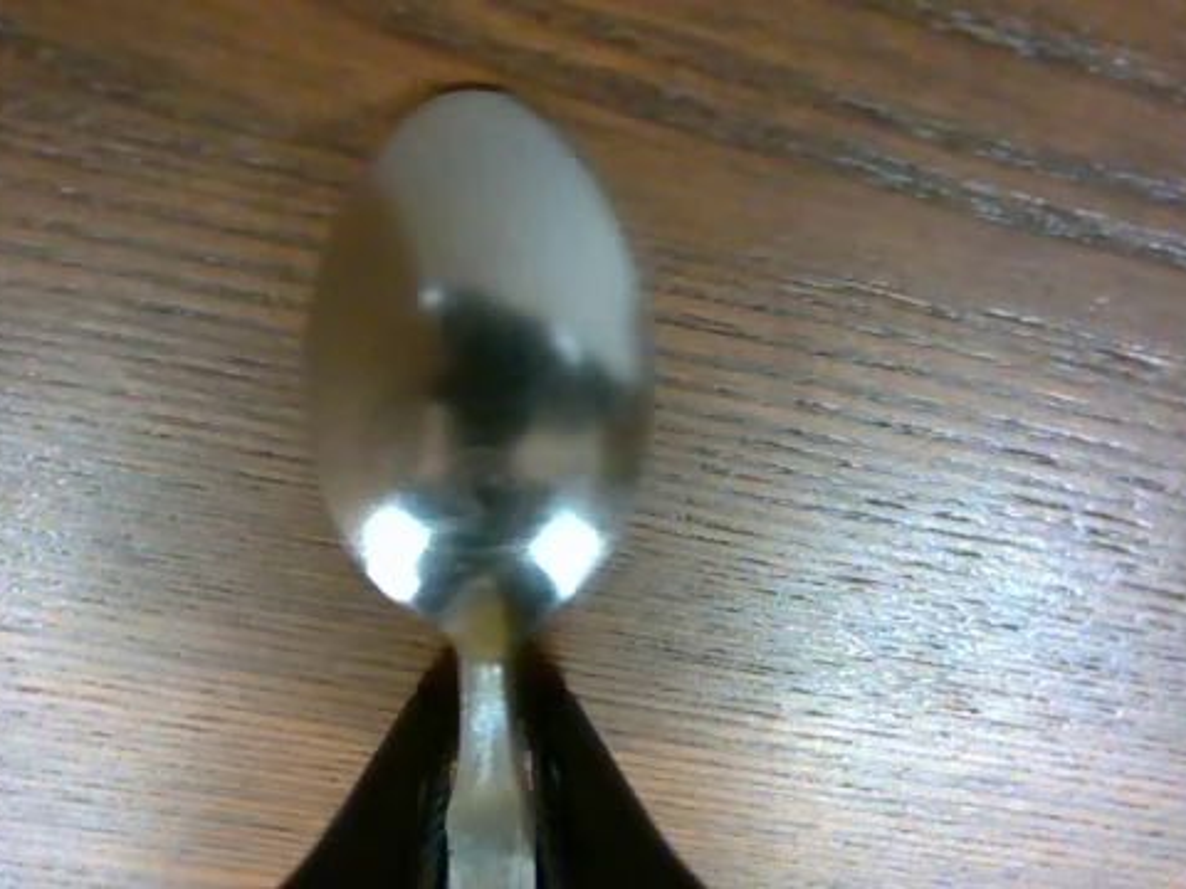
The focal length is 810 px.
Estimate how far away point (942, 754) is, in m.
0.098
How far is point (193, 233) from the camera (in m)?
0.068
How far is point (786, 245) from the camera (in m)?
0.068
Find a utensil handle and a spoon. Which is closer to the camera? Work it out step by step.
Utensil handle: at (483, 700), depth ~ 9.1 cm
Spoon: at (478, 344), depth ~ 7.0 cm
Depths: 7.0 < 9.1
Closer to the camera: spoon
